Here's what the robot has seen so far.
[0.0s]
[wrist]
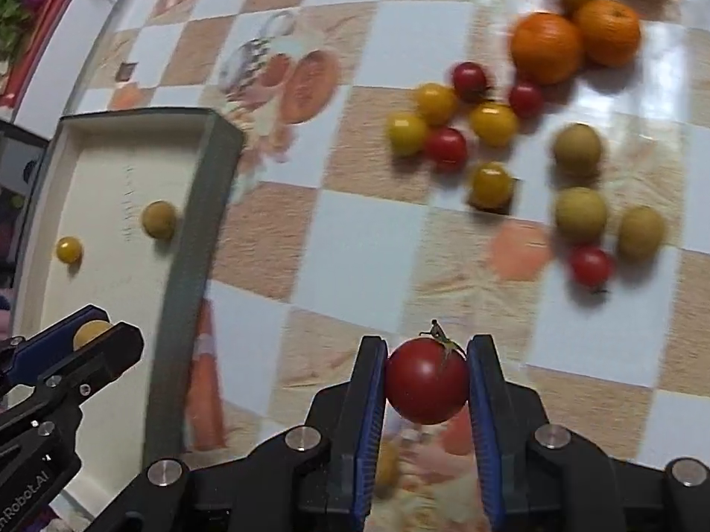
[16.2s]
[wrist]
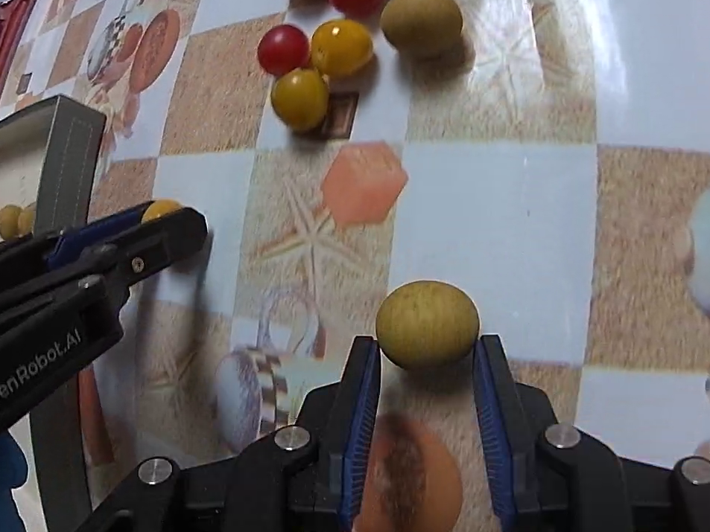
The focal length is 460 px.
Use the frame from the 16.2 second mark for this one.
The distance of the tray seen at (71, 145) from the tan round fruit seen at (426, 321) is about 22 cm.
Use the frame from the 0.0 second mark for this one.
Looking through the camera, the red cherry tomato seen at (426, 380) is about 10 cm away.
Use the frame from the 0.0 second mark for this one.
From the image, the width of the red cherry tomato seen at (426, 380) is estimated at 2 cm.
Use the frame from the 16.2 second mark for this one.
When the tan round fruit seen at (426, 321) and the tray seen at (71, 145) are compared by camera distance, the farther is the tray.
